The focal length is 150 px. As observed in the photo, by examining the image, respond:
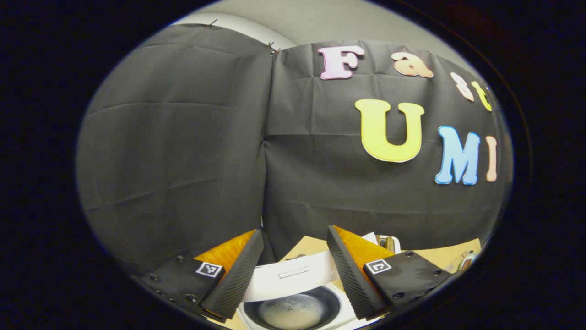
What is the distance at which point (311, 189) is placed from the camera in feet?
2.355

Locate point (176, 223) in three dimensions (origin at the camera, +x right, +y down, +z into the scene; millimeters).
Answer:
(-530, 293, 446)

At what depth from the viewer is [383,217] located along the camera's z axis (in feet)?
1.874

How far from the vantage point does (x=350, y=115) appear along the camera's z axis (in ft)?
1.996

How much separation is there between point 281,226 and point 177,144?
74.8 centimetres

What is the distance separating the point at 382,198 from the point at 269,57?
1.225 m

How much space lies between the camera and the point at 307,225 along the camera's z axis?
74.4 cm

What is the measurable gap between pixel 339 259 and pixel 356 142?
60.8 cm

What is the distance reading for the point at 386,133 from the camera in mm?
543

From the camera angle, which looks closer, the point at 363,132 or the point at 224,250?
the point at 224,250

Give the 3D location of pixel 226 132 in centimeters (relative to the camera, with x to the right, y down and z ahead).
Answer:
(-33.3, -18.8, 64.4)

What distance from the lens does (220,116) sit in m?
0.601

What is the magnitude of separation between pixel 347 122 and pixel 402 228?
2.176 ft

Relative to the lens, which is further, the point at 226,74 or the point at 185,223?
the point at 226,74

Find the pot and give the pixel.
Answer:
[293, 311]

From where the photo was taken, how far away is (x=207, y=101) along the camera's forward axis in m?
0.526

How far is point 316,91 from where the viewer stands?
2.214ft

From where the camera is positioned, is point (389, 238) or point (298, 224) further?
point (298, 224)
